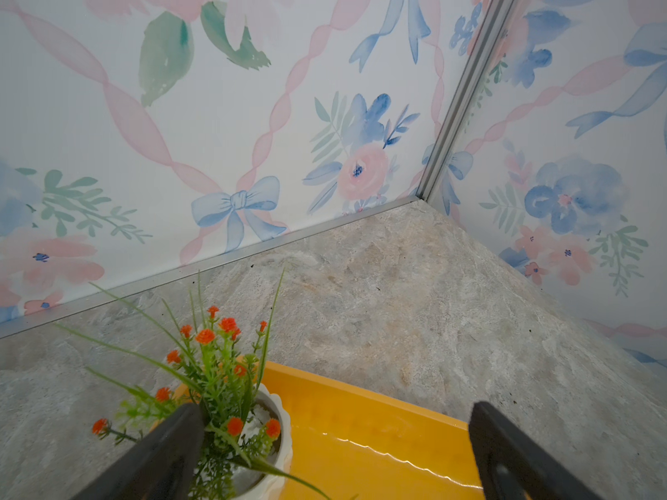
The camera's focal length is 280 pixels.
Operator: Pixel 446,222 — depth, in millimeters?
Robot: Estimated at 646 millimeters.
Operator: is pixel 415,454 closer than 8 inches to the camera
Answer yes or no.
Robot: no
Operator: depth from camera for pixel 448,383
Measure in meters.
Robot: Depth: 0.364 meters.
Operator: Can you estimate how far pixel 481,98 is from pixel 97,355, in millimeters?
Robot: About 765 millimeters apart.
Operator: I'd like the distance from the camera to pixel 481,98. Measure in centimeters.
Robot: The depth is 59.6 centimeters.
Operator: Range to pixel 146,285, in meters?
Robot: That's 0.396 meters.
